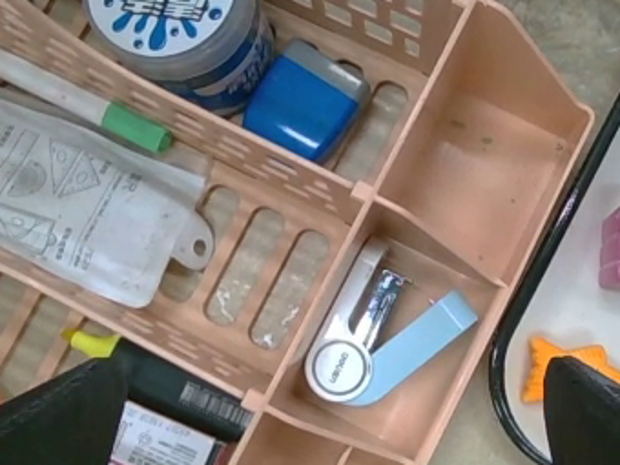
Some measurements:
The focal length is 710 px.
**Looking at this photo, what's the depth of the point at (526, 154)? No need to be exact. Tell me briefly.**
Roughly 33 centimetres.

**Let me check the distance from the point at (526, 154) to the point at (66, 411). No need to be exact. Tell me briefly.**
Best guess: 26 centimetres.

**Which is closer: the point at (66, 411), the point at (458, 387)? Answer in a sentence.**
The point at (66, 411) sits closer.

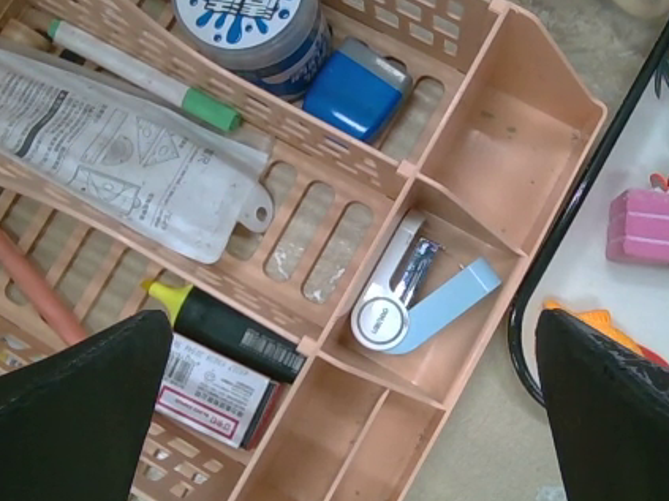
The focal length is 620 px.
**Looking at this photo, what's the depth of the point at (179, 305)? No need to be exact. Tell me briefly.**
Roughly 32 centimetres.

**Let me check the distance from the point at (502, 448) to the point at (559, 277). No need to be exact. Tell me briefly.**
Best guess: 9 centimetres.

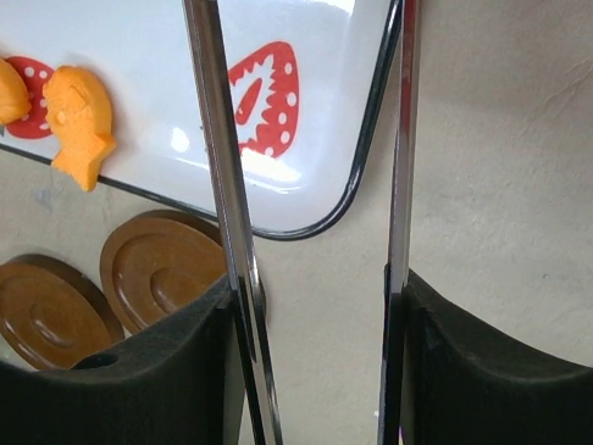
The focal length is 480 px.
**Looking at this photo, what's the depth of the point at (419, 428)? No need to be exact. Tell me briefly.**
Roughly 9 centimetres.

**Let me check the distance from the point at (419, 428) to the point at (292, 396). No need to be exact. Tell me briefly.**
Best guess: 24 centimetres.

